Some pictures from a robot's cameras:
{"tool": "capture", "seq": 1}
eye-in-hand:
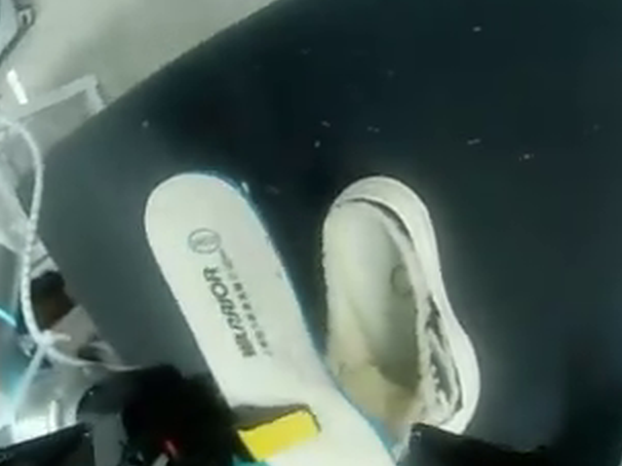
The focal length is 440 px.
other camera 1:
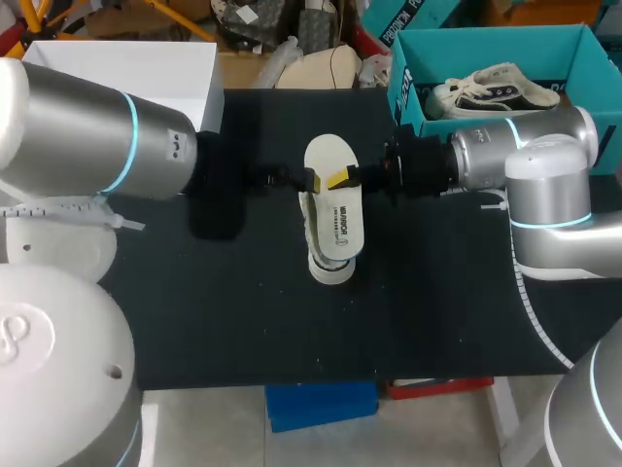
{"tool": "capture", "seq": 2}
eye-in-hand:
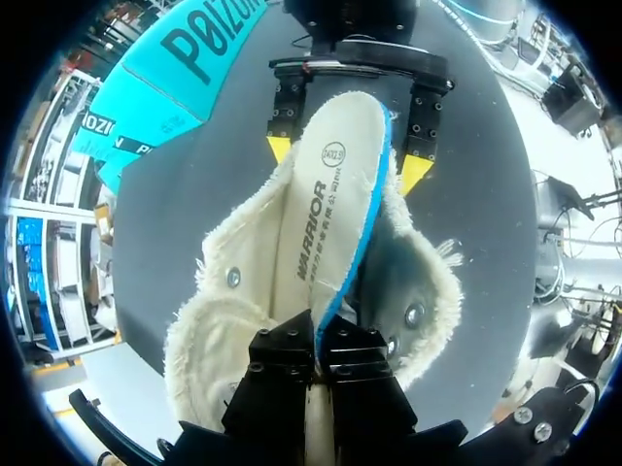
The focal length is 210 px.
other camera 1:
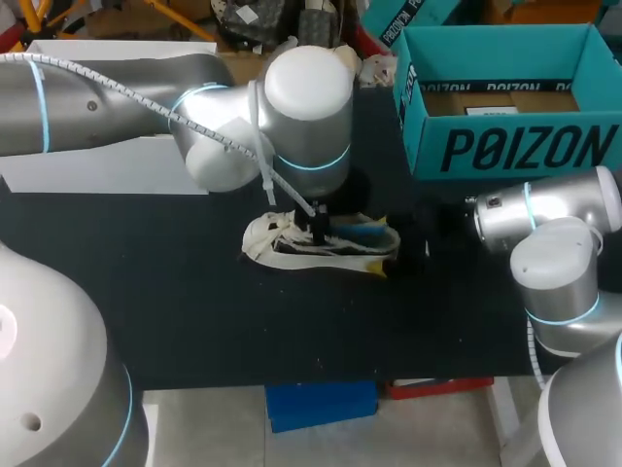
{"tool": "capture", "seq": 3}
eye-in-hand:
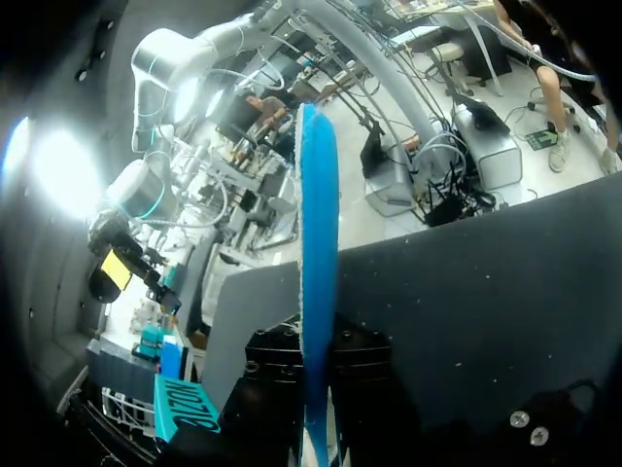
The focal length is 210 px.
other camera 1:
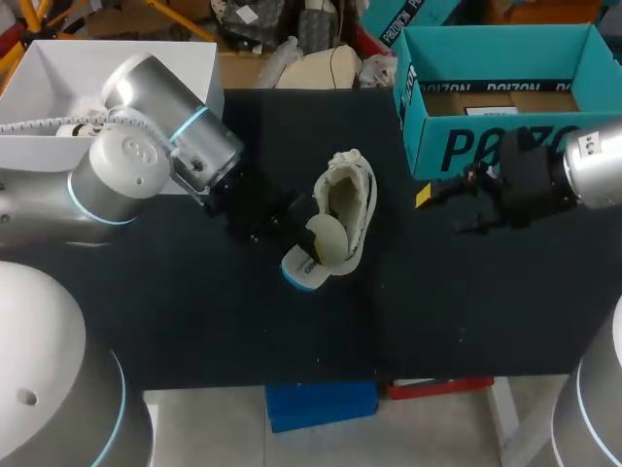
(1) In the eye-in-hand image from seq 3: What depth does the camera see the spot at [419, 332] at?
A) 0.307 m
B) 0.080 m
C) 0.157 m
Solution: C
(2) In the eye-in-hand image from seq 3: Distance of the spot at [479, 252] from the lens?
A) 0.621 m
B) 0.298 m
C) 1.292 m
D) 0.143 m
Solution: D
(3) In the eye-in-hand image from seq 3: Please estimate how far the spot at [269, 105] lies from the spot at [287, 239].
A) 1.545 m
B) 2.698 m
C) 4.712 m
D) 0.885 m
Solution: A
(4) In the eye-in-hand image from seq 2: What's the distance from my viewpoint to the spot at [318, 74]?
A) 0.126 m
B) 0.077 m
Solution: A
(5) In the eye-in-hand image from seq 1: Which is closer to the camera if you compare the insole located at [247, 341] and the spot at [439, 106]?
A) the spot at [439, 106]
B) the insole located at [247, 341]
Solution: B
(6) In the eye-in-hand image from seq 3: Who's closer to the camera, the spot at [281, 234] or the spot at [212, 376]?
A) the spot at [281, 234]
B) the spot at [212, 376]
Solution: B
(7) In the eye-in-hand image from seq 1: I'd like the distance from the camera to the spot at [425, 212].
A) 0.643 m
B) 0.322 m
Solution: B
